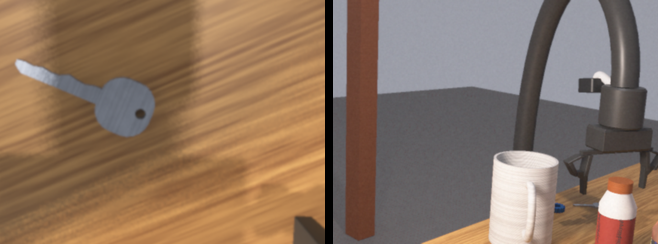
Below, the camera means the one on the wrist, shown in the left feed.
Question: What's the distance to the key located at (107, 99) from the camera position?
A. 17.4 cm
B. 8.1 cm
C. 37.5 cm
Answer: A

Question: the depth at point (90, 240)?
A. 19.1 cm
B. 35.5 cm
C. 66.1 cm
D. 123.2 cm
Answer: A

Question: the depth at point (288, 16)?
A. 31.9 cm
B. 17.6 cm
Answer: B

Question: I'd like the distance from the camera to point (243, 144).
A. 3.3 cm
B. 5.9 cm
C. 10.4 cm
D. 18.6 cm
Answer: D

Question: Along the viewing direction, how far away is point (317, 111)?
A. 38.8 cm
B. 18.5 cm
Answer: B

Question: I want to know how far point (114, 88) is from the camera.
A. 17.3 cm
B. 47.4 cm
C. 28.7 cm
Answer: A

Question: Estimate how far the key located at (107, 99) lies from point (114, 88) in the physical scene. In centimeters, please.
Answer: 0.5 cm

